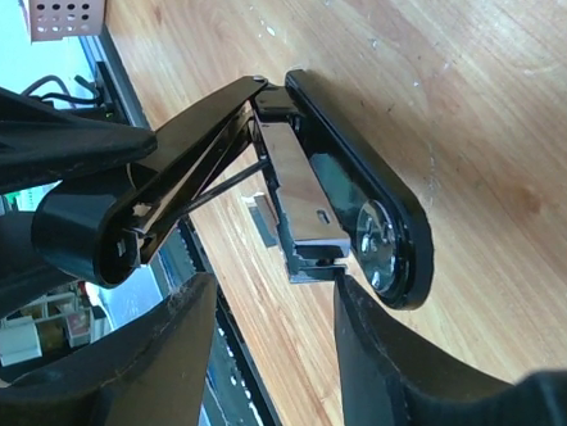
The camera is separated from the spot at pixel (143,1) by 0.466 meters.
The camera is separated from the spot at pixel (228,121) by 0.210 meters.
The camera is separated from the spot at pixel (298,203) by 0.160 meters.
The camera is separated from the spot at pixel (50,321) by 4.993 meters.
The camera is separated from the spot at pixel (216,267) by 0.413 meters.
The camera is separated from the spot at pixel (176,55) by 0.413 meters.
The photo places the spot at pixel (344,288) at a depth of 0.130 meters.
